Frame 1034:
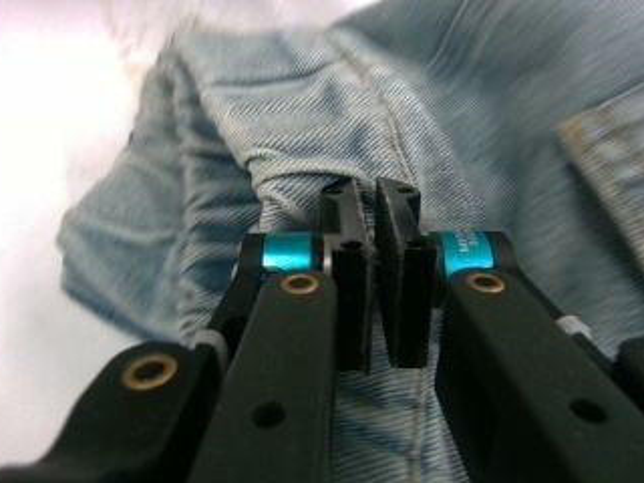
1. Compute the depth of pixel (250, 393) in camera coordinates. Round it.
approx. 5 cm
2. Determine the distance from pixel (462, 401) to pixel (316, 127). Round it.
approx. 7 cm
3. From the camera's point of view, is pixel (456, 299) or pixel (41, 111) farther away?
pixel (41, 111)
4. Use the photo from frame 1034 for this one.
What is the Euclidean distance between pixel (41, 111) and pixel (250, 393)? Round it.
approx. 16 cm
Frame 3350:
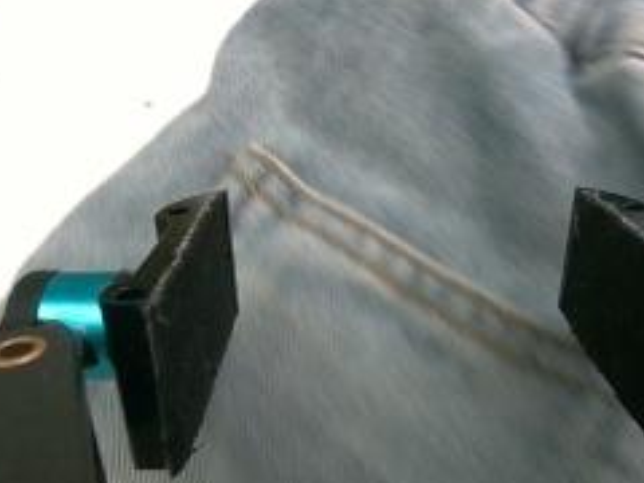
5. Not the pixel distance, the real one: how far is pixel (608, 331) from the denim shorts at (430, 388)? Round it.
approx. 6 cm
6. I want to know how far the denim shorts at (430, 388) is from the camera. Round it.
approx. 14 cm
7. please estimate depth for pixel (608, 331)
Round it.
approx. 9 cm
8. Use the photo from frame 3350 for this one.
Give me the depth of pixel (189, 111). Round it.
approx. 21 cm
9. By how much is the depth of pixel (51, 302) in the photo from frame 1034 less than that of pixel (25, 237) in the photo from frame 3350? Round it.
5 cm
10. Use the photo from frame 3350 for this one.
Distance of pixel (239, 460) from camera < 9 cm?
no
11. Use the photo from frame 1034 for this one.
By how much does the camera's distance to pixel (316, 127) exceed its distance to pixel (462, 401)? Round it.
approx. 4 cm
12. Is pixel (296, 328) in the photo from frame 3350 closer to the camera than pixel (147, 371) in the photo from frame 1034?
no
